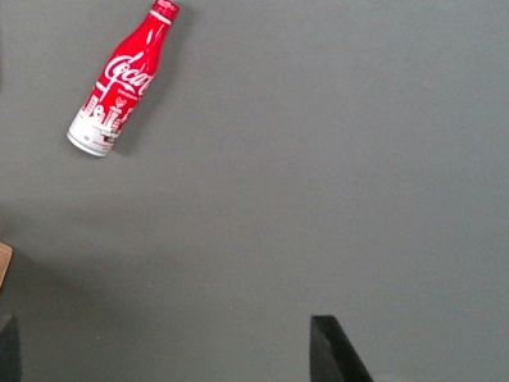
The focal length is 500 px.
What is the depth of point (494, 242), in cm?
58.5
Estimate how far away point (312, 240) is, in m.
0.60
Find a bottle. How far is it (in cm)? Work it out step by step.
Pixel: (128, 71)
Edges: (83, 149), (170, 1)
Size in the image = sqrt((170 - 83)**2 + (149 - 1)**2) = 172 px
True size ~ 18.7 cm
Depth = focal length * true size / size in the image = 500 * 18.7 / 172 = 54.4 cm
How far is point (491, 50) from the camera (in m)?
0.54
